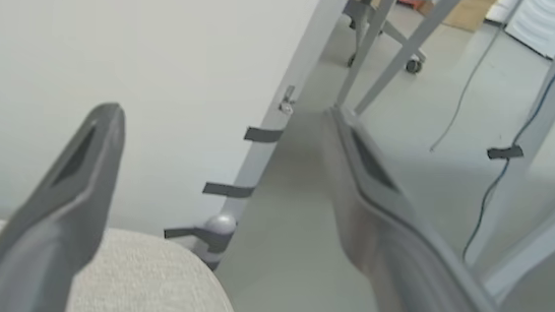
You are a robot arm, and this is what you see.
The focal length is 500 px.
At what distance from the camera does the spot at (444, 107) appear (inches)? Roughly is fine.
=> The spot at (444, 107) sits about 99 in away.
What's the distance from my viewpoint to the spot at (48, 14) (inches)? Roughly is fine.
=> It's 17 in away.
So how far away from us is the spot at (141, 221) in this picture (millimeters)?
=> That's 647 mm.
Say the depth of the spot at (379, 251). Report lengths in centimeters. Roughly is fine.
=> 8 cm.
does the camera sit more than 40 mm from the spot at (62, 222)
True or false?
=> true
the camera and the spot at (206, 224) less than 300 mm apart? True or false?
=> false
